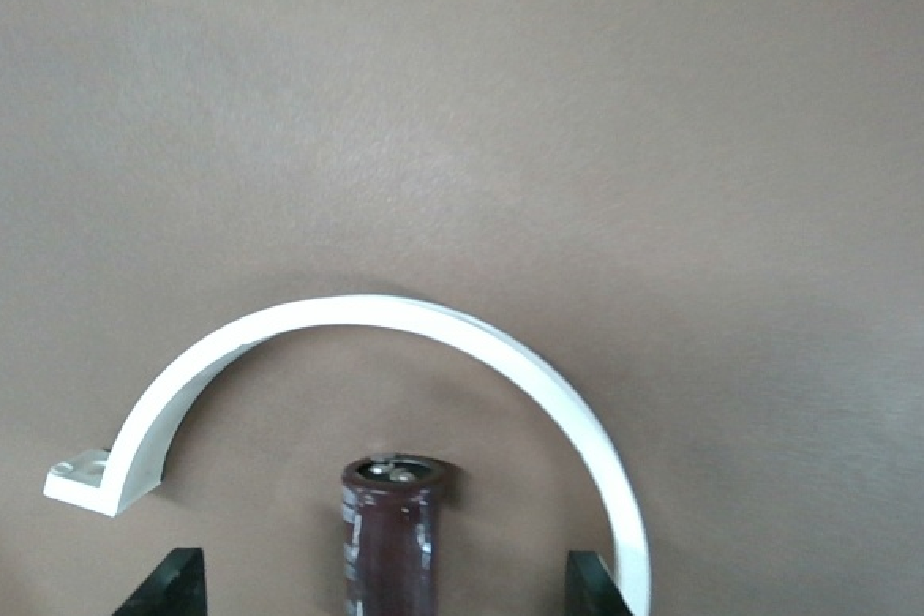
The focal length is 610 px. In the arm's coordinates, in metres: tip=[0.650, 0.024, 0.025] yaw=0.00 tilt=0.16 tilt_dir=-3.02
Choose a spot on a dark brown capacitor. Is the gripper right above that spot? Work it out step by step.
Dark brown capacitor: at (392, 575)
Where the gripper would land: (387, 578)
Offset right in the picture ≈ 0.002 m
Offset up in the picture ≈ 0.000 m
Picture right, in the arm's axes = (cos(yaw), sin(yaw)) = (cos(0.00), sin(0.00)) = (1.000, 0.000)
Picture up, in the arm's axes = (-sin(yaw), cos(yaw)) = (0.000, 1.000)
Move = offset right × picture right + offset up × picture up = 0.002 × (1.000, 0.000) + 0.000 × (0.000, 1.000) = (0.002, 0.000) m
Target = tip + move = (0.650, 0.024) + (0.002, 0.000) = (0.652, 0.024) m
Length of the move = √(0.002² + 0.000²) = 0.002 m
Lined up (within 0.02 m)? 0.002 < 0.02, so yes
